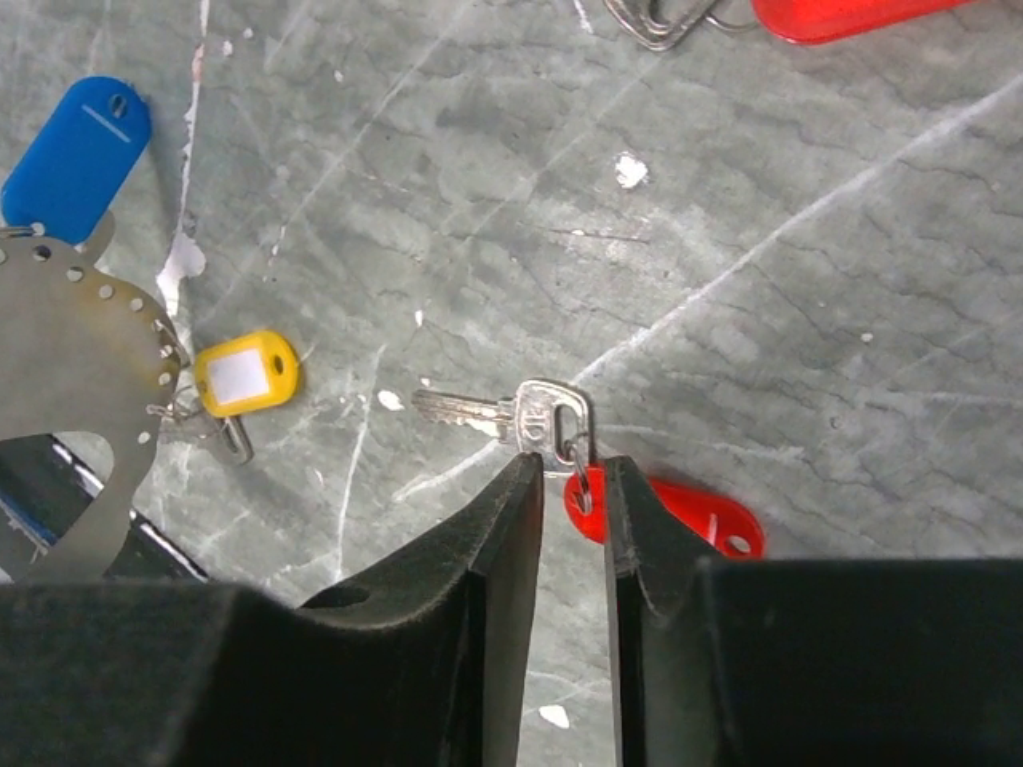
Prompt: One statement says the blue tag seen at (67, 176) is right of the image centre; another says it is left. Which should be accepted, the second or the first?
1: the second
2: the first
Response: 1

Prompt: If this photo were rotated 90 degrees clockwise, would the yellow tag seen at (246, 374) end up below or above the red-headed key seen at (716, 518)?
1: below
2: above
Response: 2

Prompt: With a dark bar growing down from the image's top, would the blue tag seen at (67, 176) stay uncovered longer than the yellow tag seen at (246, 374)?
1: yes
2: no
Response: 2

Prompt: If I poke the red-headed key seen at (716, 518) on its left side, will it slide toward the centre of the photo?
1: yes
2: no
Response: 2

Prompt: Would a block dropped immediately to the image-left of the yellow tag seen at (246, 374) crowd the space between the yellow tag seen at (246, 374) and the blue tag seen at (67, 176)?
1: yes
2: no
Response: 1

